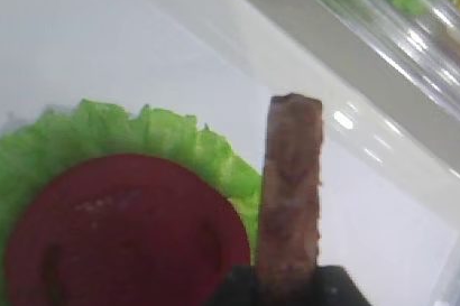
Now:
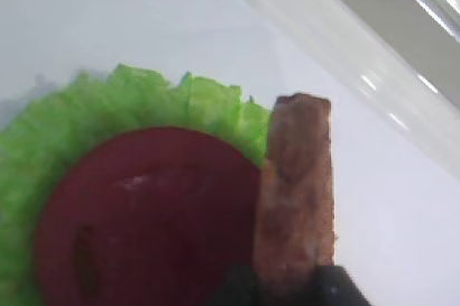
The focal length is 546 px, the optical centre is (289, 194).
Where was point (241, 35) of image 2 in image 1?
[199, 69]
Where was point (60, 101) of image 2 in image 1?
[29, 134]
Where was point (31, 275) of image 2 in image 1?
[5, 292]
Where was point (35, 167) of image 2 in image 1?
[7, 194]
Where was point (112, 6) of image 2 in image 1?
[78, 47]
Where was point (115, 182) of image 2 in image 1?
[80, 204]
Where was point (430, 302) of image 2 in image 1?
out of view
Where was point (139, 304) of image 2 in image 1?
out of view
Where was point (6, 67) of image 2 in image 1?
out of view
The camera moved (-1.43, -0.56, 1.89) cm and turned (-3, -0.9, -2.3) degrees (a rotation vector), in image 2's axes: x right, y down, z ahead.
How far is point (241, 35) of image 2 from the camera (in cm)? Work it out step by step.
Match in image 1: (199, 69)
Lens distortion: small
With the camera's turn undone = (199, 69) rotated by (3, 0.9, 2.3) degrees = (212, 35)
Disparity in x = 212 − 241 = -29 px
Pixels from centre = 212 − 289 = -77 px
Depth = (focal length × move right − pixels from centre × move ahead) / disparity = (546 × (-1.43) − (-77) × 1.89) / (-29) = (-780.78 − (-145.53)) / (-29) = -635.25 / (-29) = 21.9 cm
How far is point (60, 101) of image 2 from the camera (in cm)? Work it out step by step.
Match in image 1: (29, 134)
Lens distortion: small
With the camera's turn undone = (29, 134) rotated by (3, 0.9, 2.3) degrees = (41, 95)
Disparity in x = 41 − 60 = -19 px
Pixels from centre = 41 − 289 = -248 px
Depth = (focal length × move right − pixels from centre × move ahead) / disparity = (546 × (-1.43) − (-248) × 1.89) / (-19) = (-780.78 − (-468.72)) / (-19) = -312.06 / (-19) = 16.4 cm
